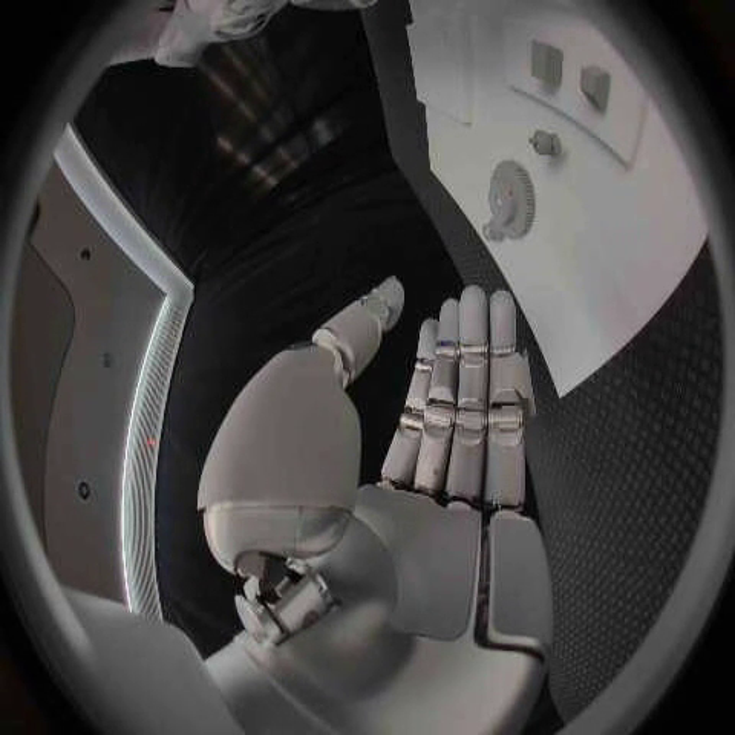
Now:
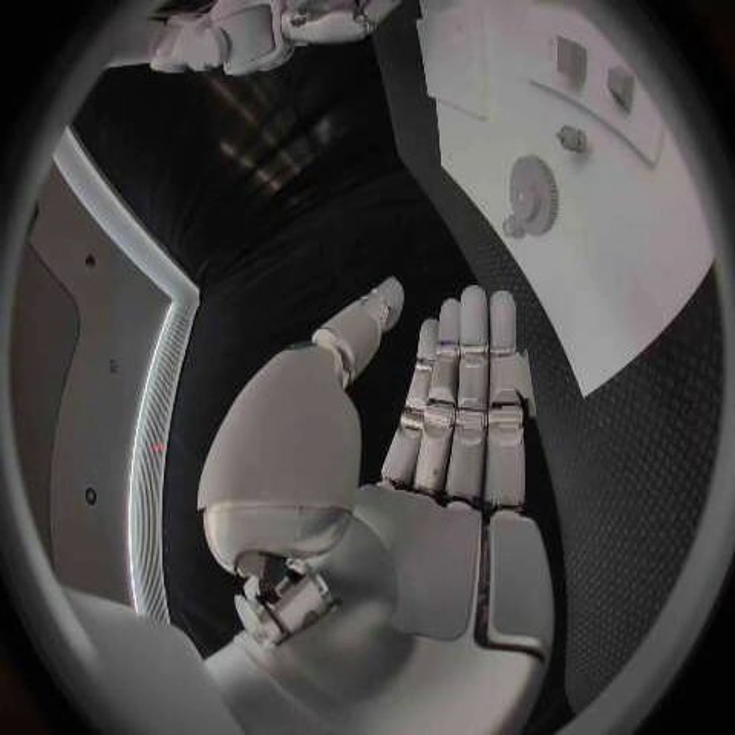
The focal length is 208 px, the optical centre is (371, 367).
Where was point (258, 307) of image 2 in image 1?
[251, 303]
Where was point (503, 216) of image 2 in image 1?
[483, 220]
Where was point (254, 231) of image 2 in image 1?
[250, 228]
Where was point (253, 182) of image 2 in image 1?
[250, 178]
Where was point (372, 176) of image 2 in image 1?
[368, 176]
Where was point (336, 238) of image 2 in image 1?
[330, 236]
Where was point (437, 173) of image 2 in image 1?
[426, 176]
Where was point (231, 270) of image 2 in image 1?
[226, 266]
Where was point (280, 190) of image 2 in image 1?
[277, 186]
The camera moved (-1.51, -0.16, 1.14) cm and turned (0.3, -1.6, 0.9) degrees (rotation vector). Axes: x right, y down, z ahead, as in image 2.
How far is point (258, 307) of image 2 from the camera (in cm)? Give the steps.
Match in image 1: (251, 303)
Lens distortion: too large to triangulate
Depth by eye ≈ 134.8 cm
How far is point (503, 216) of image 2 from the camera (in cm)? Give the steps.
Match in image 1: (483, 220)
Lens distortion: too large to triangulate
Depth by eye ≈ 20.4 cm
